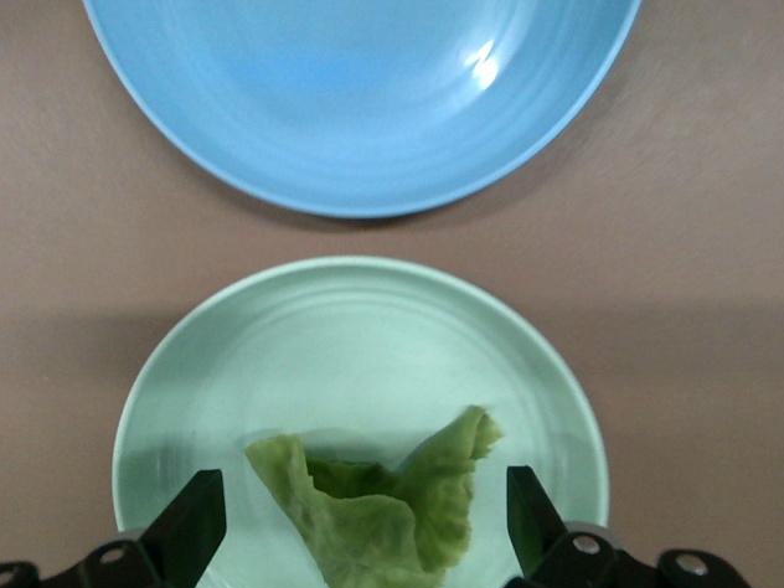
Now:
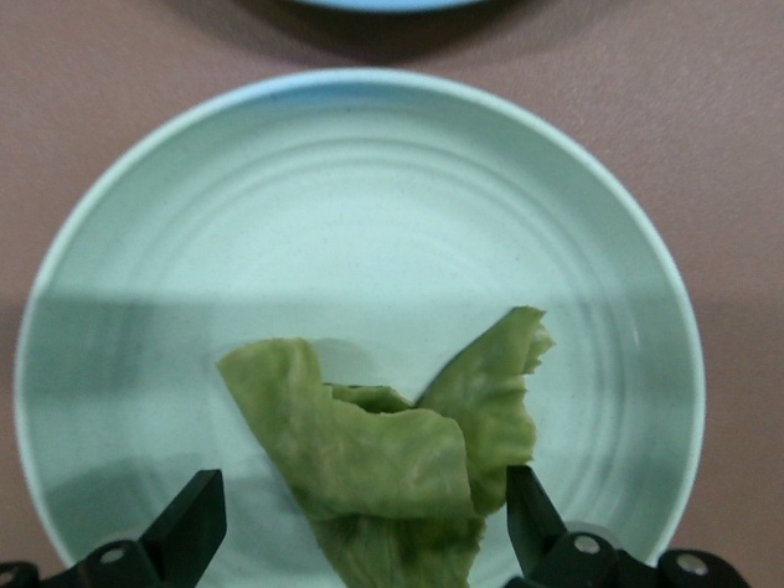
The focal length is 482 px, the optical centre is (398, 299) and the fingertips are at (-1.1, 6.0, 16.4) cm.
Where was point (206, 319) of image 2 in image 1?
[242, 412]
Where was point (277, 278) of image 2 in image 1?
[293, 383]
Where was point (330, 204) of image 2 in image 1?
[331, 330]
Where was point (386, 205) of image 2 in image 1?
[372, 331]
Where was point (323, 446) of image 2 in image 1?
[316, 513]
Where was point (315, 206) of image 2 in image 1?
[320, 332]
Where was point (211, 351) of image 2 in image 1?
[245, 435]
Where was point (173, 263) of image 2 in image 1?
[218, 373]
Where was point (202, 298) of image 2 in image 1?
[239, 397]
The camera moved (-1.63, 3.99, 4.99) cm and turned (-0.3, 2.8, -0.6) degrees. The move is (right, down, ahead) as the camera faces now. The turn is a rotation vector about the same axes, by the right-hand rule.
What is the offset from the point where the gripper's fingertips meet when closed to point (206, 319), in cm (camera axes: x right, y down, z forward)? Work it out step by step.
In image 1: (242, 412)
Lens distortion: small
With the camera's turn undone = (242, 412) rotated by (0.3, -2.8, 0.6) degrees = (215, 409)
Disparity in y = 409 - 319 = 90 px
Pixels from centre = 409 - 299 = 110 px
Depth = (focal length * move down - pixels from centre * move ahead) / disparity = (482 * 3.99 - 110 * 4.99) / 90 = (1923.18 - 548.9) / 90 = 1374.28 / 90 = 15.3 cm
Right of the camera = (x - centre x) * depth / focal length = (206 - 398) * 15.3 / 482 = -6.1 cm
Down from the camera = (y - centre y) * depth / focal length = (319 - 299) * 15.3 / 482 = 0.6 cm
Offset = (right, down, depth) - fingertips = (-6.1, 0.6, 15.3) - (-1.1, 6.0, 16.4) = (-5.0, -5.4, -1.1) cm
Would closing now pinch that exact spot? no
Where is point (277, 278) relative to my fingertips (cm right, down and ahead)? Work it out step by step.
In image 1: (293, 383)
Lens distortion: small
With the camera's turn undone = (293, 383) rotated by (0.3, -2.8, 0.6) degrees = (267, 380)
Disparity in y = 380 - 278 = 102 px
Pixels from centre = 380 - 299 = 81 px
Depth = (focal length * move down - pixels from centre * move ahead) / disparity = (482 * 3.99 - 81 * 4.99) / 102 = (1923.18 - 404.19) / 102 = 1518.99 / 102 = 14.9 cm
Right of the camera = (x - centre x) * depth / focal length = (277 - 398) * 14.9 / 482 = -3.7 cm
Down from the camera = (y - centre y) * depth / focal length = (278 - 299) * 14.9 / 482 = -0.6 cm
Offset = (right, down, depth) - fingertips = (-3.7, -0.6, 14.9) - (-1.1, 6.0, 16.4) = (-2.6, -6.6, -1.5) cm
Would closing now pinch that exact spot? no
